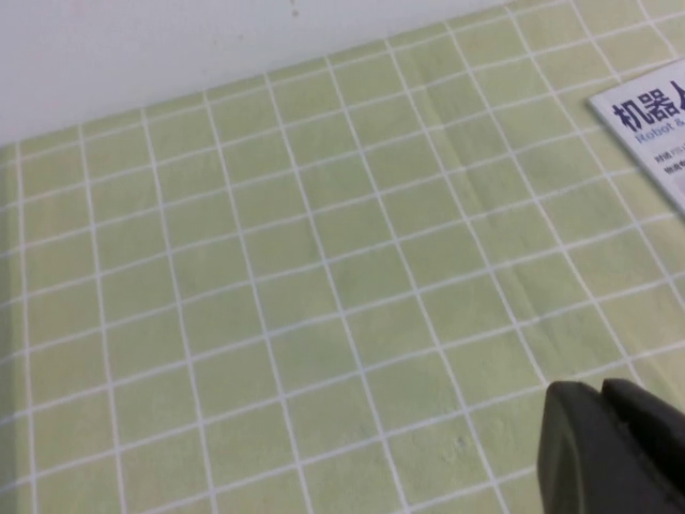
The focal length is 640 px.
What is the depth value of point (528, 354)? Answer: 38.9 centimetres
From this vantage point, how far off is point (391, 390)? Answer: 38.5 centimetres
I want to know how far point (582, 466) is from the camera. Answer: 8.3 centimetres
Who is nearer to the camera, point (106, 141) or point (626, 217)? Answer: Point (626, 217)
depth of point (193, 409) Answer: 38.9 centimetres
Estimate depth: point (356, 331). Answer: 40.6 centimetres
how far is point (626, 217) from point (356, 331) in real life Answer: 19.5 centimetres
